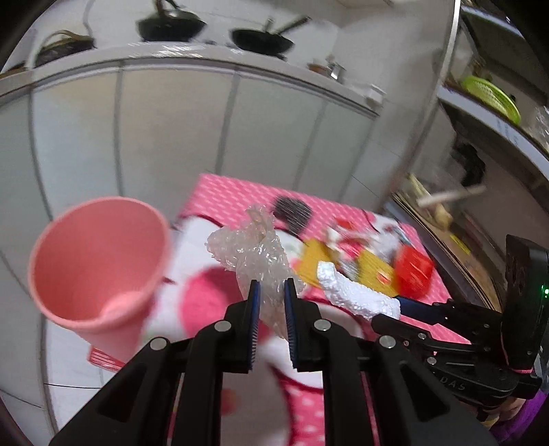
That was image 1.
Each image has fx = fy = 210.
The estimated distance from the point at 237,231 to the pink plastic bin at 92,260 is 12.9 inches.
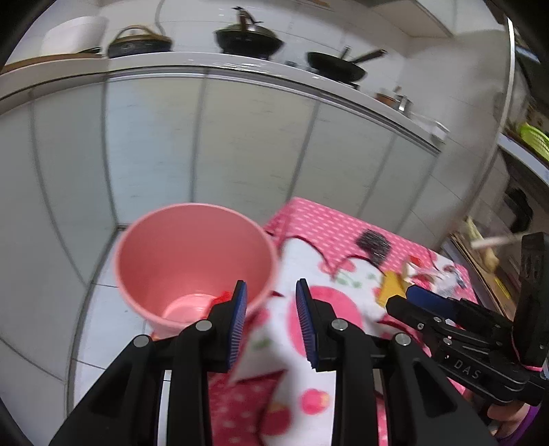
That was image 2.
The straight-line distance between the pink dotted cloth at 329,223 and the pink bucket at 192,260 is 10.7 inches.
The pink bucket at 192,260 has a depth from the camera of 15.2 inches.
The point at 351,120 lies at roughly 27.2 inches from the camera.
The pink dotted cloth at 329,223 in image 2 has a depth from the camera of 15.5 inches.
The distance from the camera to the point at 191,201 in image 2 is 31.7 inches.
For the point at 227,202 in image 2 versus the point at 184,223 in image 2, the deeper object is the point at 227,202 in image 2.
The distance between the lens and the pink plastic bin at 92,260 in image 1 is 11.0 inches.
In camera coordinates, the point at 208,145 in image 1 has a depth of 27.7 inches.
